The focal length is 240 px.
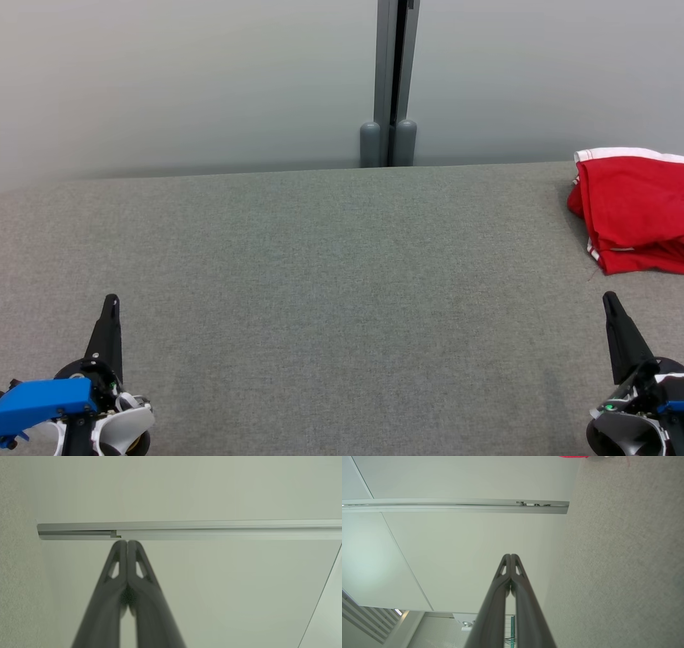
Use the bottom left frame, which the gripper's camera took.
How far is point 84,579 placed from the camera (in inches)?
32.30

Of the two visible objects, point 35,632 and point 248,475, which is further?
point 248,475

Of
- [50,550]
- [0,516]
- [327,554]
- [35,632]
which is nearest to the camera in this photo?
[0,516]

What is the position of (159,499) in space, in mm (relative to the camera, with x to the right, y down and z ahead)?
(-33, -159, 707)

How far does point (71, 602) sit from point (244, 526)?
0.667 metres

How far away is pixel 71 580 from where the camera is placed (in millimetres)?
815

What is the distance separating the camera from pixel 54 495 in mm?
644

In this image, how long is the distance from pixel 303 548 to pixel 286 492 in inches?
8.63

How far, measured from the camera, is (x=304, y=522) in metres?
0.809

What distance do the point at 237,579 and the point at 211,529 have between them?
0.231 m

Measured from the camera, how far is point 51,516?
0.678 meters

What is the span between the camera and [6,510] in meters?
0.272

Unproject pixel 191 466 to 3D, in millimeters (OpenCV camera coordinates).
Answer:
(59, -243, 668)

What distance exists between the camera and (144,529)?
2.448 ft

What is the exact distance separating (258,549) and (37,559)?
27.52 inches

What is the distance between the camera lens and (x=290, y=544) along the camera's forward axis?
853 millimetres

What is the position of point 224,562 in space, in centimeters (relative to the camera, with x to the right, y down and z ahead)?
(18.3, 3.3, 85.9)

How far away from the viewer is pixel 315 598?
988mm

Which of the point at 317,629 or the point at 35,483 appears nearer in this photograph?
the point at 35,483

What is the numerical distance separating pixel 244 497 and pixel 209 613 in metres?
0.466

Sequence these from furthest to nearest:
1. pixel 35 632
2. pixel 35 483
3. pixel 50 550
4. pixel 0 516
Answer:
pixel 50 550
pixel 35 483
pixel 35 632
pixel 0 516

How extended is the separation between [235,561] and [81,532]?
1.744 feet
